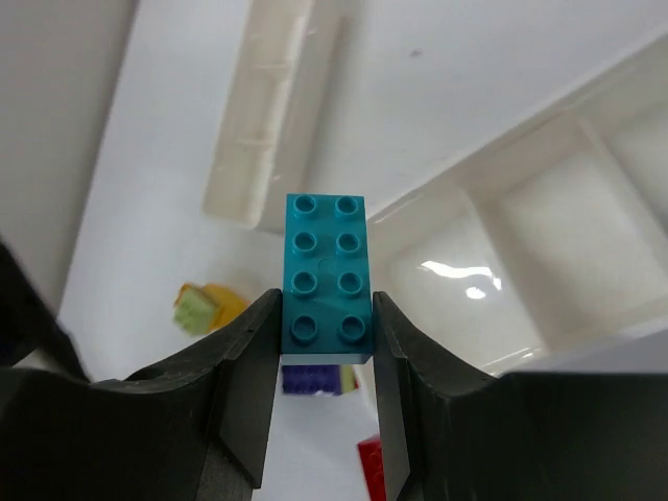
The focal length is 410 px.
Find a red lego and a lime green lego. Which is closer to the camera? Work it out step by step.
Red lego: at (370, 448), depth ≈ 36.3 cm
Lime green lego: at (195, 312), depth ≈ 42.8 cm
Compare the depths: 36.3 < 42.8
Closer to the camera: red lego
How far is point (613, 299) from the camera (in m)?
0.29
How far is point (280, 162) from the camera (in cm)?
42.0
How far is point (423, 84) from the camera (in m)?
0.40
